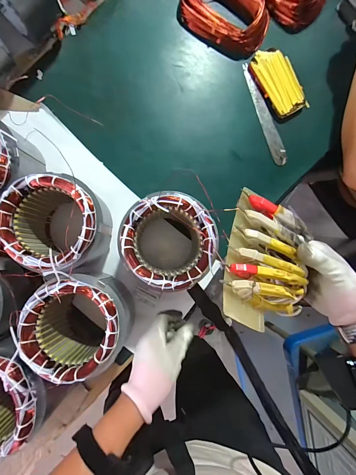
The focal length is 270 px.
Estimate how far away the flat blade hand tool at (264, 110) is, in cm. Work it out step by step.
Edges: (243, 63), (283, 165)
Real size parallel to the image plane ≈ 23.5 cm
Size in pixels = √((283 − 243)² + (165 − 63)²) = 110 px
Depth = focal length × real size ÷ size in pixels = 270 × 23.5 ÷ 110 = 57.7 cm
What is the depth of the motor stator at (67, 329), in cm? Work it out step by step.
Edges: (16, 329), (131, 329)
Real size parallel to the image plane ≈ 18.9 cm
Size in pixels = 131 − 16 = 115 px
Depth = focal length × real size ÷ size in pixels = 270 × 18.9 ÷ 115 = 44.4 cm
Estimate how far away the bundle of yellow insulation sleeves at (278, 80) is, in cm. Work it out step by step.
Edges: (258, 50), (292, 115)
Real size parallel to the image plane ≈ 15.6 cm
Size in pixels = √((292 − 258)² + (115 − 50)²) = 73 px
Depth = focal length × real size ÷ size in pixels = 270 × 15.6 ÷ 73 = 57.7 cm
